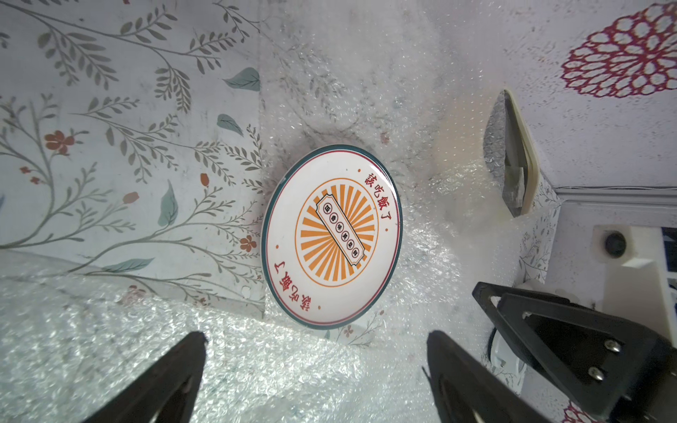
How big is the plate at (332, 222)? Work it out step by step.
Actual span ~ 18.0 cm
Edge pixels: (331, 145), (331, 328)
Span in pixels = 328 - 145 = 183 px
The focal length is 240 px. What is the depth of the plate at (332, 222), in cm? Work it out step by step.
Depth = focal length * actual span / span in pixels = 240 * 18.0 / 183 = 23.6 cm
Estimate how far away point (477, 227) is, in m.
0.397
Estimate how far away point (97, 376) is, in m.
0.164
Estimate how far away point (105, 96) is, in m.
0.157
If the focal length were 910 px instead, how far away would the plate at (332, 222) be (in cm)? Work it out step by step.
Depth = focal length * actual span / span in pixels = 910 * 18.0 / 183 = 89.5 cm
